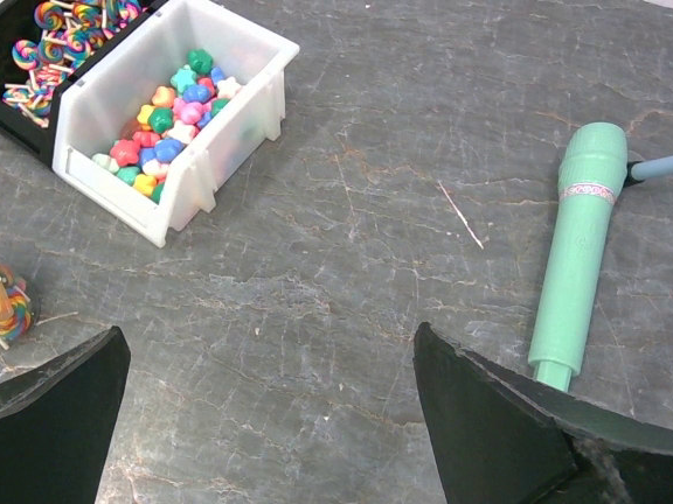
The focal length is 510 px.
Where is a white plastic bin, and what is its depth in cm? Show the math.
Location: (264, 53)
Edges: (112, 51), (239, 165)
Size in the image = sqrt((239 - 112)**2 + (165 - 51)**2) = 171 px
Physical size ~ 13.0 cm
Distance = focal length * physical size / size in the image = 510 * 13.0 / 171 = 38.8 cm
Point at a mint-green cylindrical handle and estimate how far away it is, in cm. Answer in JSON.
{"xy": [595, 160], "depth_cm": 37.3}
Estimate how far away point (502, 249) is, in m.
0.392
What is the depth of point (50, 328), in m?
0.385
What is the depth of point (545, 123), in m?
0.439
